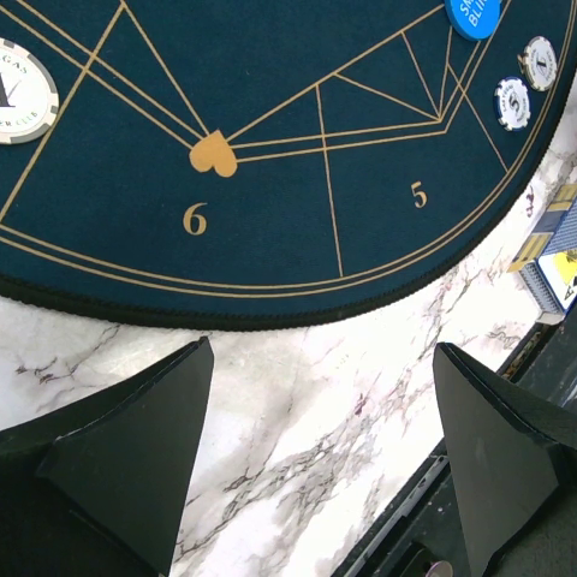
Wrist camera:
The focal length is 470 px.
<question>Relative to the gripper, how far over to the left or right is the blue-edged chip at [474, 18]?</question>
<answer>Right: 96 millimetres</answer>
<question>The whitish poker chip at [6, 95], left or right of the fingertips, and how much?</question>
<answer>Left: 125 millimetres</answer>
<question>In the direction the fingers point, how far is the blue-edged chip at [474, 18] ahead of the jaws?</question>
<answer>Around 266 millimetres</answer>
